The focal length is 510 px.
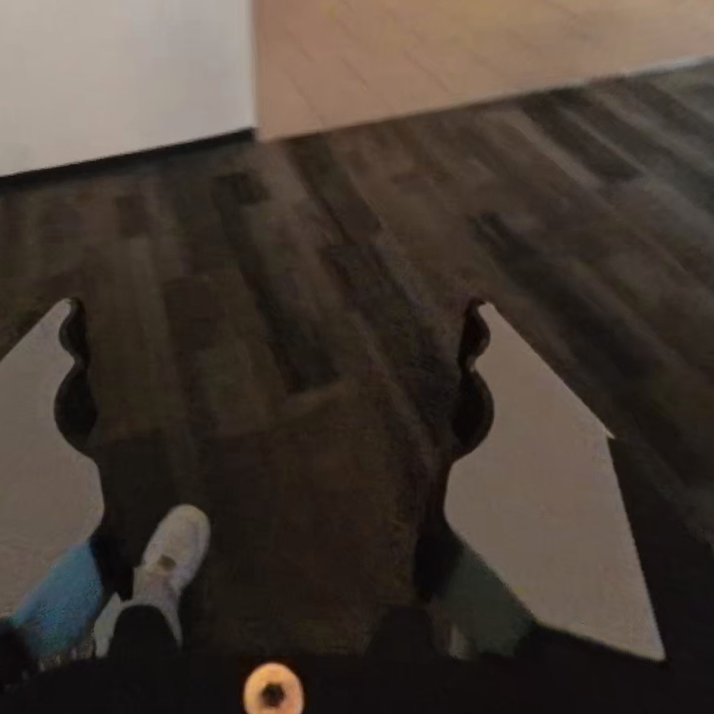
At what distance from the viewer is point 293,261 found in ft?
5.24

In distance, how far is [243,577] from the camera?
3.349 ft

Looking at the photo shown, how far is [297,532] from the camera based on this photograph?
108.9cm

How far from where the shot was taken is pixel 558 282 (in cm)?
164.3

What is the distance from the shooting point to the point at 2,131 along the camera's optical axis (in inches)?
60.57

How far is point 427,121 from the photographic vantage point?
218.5 cm

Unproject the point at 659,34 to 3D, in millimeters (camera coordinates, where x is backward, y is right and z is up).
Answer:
(-2868, 1478, 1653)

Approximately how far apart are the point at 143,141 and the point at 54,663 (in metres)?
2.06

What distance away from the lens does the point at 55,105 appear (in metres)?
1.56

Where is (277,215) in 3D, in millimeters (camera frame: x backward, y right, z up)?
(-1729, -297, 492)

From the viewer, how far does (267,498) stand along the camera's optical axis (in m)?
1.13

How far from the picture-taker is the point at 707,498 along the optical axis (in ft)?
4.14

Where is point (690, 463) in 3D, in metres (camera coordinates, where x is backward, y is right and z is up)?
(-1.311, 0.715, -0.232)
